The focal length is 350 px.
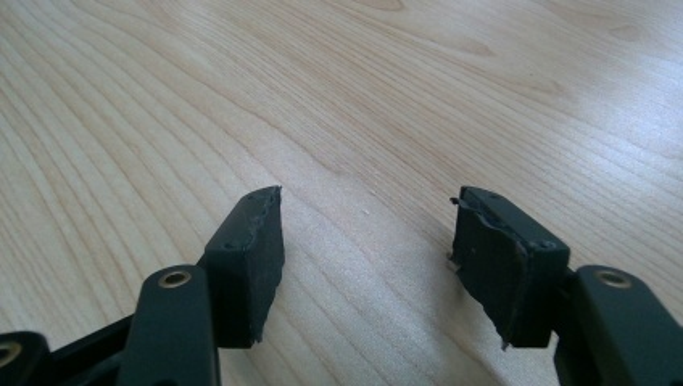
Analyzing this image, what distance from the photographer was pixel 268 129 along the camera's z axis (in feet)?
0.441

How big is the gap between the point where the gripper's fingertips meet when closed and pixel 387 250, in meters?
0.011

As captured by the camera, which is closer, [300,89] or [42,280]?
[42,280]

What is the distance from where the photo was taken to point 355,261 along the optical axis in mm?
107

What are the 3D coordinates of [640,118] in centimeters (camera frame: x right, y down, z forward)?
(11.9, -3.0, 13.7)

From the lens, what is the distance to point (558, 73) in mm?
151

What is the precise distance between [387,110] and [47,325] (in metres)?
0.130

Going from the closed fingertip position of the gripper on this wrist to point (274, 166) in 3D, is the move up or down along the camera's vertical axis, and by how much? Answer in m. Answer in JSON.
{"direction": "up", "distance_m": 0.018}

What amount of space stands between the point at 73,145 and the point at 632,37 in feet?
0.809

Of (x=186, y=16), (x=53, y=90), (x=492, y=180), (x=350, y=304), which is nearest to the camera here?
(x=350, y=304)

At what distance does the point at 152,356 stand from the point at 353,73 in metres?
0.131

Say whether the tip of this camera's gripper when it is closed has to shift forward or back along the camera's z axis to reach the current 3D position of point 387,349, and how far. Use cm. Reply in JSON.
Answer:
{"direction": "back", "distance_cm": 1.8}

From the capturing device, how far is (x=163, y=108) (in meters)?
0.140

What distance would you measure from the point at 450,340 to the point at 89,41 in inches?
7.73

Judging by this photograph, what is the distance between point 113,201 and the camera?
0.118 m

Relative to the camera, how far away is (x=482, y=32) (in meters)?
0.165

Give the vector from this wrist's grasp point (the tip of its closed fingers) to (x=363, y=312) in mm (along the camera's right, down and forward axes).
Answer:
(-2, 26, -13)

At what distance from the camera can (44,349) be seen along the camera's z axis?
53 millimetres

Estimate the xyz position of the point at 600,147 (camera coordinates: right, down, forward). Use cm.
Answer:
(9.7, -1.7, 13.0)

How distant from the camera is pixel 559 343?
6.8 centimetres

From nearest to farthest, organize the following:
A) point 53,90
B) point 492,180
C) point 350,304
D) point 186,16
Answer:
point 350,304, point 492,180, point 53,90, point 186,16

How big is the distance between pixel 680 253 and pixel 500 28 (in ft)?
0.390

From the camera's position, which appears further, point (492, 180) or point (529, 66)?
point (529, 66)

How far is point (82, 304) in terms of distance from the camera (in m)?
0.100

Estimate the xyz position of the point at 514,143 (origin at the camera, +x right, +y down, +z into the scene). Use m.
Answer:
(0.065, -0.019, 0.130)

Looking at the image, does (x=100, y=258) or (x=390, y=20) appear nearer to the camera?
(x=100, y=258)

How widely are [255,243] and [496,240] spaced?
5.0cm
